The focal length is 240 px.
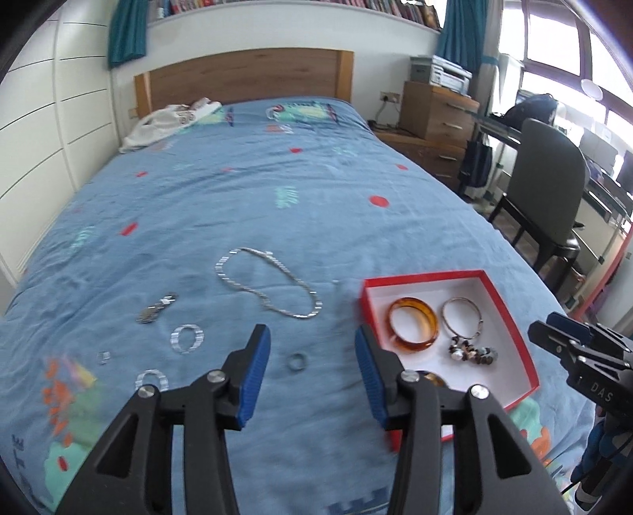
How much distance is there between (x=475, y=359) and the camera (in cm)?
24.8

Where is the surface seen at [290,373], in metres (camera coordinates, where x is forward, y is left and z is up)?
(0.238, 0.024, -0.112)

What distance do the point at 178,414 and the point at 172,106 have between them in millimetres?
1638

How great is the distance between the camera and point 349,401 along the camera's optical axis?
0.712 ft

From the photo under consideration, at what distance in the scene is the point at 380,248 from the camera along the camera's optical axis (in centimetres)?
39.0

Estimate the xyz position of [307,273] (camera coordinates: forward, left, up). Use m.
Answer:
(0.340, 0.008, -0.009)

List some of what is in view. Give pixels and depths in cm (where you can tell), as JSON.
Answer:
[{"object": "silver chain necklace", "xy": [268, 283]}, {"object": "bed", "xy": [276, 190], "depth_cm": 52.1}, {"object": "small ring", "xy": [296, 363]}]

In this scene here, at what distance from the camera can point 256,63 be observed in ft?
3.81

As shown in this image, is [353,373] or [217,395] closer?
[217,395]

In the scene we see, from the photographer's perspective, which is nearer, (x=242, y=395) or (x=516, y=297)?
(x=242, y=395)

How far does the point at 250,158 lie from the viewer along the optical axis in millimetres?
673

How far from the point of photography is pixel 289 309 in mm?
294

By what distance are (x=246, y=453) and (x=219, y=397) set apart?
17.5 centimetres

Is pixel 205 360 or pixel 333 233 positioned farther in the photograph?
pixel 333 233

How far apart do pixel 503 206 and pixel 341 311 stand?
1.13 m

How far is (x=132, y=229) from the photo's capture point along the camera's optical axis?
40.0 centimetres

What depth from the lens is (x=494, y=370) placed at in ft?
0.77

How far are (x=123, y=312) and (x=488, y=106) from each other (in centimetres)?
228.6
